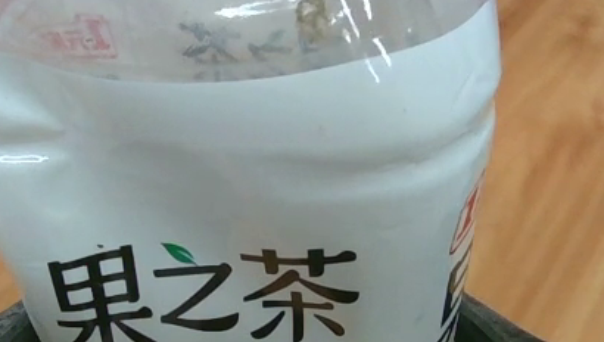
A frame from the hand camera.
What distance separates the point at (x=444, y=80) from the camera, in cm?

about 7.4cm

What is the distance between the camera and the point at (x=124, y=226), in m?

about 0.084m

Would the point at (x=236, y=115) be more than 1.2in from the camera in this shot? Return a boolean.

true

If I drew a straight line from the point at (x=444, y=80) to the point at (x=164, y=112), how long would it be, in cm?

about 3.2cm

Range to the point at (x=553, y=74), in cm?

about 52.2cm

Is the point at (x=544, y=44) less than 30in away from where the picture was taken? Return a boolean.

true

